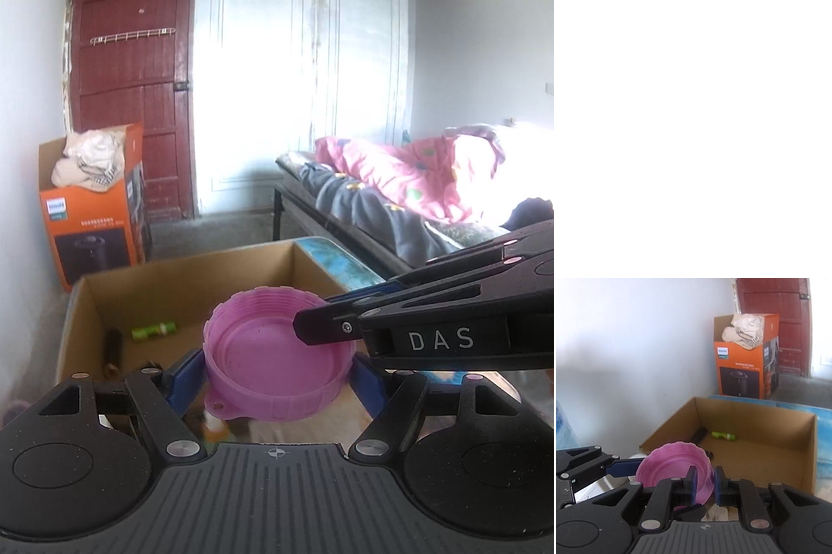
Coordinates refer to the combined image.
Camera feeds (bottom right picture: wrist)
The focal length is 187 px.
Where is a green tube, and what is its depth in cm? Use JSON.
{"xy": [723, 436], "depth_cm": 47.4}
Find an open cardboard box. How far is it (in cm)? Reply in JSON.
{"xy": [757, 415], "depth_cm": 40.9}
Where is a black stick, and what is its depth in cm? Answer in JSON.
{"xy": [698, 436], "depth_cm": 48.3}
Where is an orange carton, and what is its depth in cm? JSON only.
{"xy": [742, 372], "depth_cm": 137.6}
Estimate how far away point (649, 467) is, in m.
0.158
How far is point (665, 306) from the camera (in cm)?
97.0
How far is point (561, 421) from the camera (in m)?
0.472
